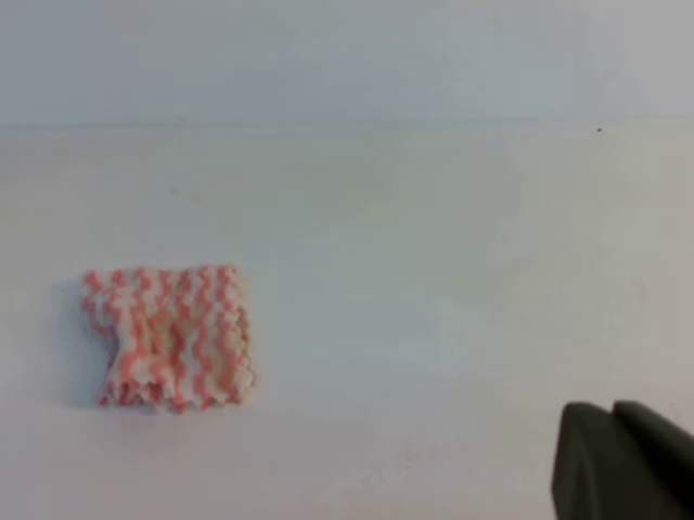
Quick check: how far is the spot at pixel [143, 452] from the rag at [168, 336]? Measure in millimetres. Answer in a sentence. I get 73 millimeters.
At what distance from the camera does the rag at [168, 336] appear? Measure in millimetres. Tell me briefly. Roughly 382 millimeters.
distance camera the spot at pixel [84, 103]
Measure in millimetres. Answer in a sentence. It's roughly 563 millimeters from the lens.
Depth to the spot at pixel [537, 282], please. Measure in millimetres. Tell me briefly. Approximately 453 millimeters.
